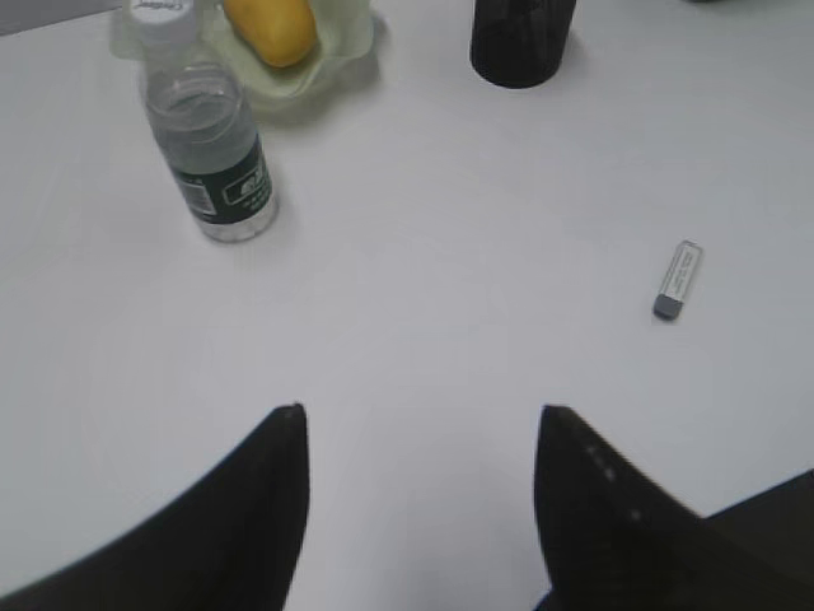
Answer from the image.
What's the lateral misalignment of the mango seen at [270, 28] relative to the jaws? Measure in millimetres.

left: 110 mm

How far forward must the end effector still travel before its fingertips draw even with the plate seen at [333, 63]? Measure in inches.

roughly 15.8 in

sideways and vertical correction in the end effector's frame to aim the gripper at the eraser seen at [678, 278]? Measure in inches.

right: 6.9 in, down: 2.8 in

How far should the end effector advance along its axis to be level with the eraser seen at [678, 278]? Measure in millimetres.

roughly 288 mm

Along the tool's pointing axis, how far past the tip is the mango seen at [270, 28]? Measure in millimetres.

roughly 422 mm

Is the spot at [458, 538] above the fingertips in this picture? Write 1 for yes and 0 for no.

0

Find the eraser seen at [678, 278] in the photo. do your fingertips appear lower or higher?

lower

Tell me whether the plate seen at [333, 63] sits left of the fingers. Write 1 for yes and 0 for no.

1

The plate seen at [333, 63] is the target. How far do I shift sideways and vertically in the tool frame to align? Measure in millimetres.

left: 60 mm, up: 59 mm

